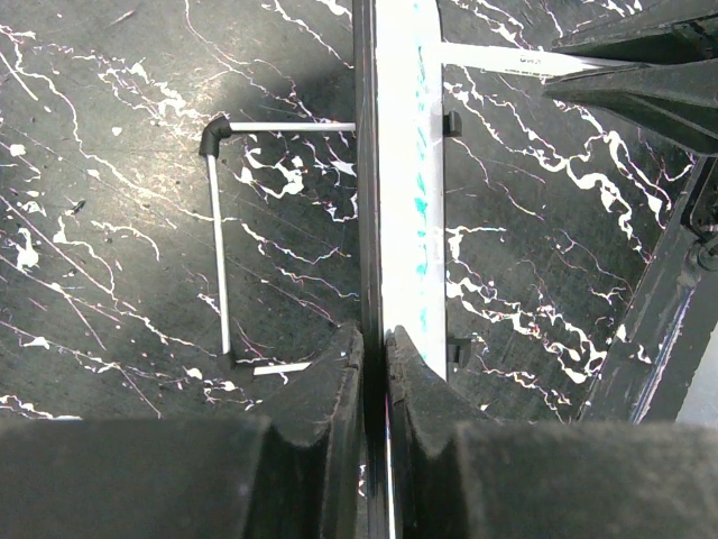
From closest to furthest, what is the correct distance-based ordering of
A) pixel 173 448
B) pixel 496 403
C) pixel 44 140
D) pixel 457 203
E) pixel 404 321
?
pixel 173 448 < pixel 404 321 < pixel 44 140 < pixel 457 203 < pixel 496 403

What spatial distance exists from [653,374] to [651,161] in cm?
20.2

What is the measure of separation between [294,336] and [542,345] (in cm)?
21.1

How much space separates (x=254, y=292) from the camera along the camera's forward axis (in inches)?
12.15

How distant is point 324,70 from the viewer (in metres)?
0.317

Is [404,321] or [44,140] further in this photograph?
[44,140]

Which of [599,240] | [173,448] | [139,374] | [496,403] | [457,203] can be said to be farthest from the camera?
[599,240]

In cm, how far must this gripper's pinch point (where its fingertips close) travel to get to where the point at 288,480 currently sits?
10.6

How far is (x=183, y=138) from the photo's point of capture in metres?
0.289

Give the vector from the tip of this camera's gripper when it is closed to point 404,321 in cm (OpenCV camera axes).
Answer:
(1.0, -0.2, 0.7)

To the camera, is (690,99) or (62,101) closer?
(690,99)

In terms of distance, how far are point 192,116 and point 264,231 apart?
0.079m

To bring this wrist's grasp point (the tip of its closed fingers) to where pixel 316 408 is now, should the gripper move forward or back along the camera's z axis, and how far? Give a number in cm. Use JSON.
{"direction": "back", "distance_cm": 6.8}

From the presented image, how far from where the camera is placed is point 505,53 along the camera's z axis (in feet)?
0.674

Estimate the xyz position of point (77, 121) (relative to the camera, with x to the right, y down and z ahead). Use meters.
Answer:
(-0.153, -0.080, 0.269)

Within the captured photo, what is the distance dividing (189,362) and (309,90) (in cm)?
18.6

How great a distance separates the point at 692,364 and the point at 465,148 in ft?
1.106

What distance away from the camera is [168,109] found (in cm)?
28.5

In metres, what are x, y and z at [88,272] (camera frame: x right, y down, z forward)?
(-0.150, 0.002, 0.275)

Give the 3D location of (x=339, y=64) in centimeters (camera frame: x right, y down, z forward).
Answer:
(-1.3, -13.4, 32.0)

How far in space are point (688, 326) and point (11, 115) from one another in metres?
0.565

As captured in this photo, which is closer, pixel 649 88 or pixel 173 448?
pixel 173 448

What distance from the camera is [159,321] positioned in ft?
0.950

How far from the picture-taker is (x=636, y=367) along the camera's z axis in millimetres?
440

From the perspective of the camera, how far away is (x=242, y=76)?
11.76 inches

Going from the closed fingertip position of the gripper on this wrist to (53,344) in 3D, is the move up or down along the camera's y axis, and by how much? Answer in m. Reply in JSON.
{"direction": "down", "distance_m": 0.022}

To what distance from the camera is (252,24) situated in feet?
0.981
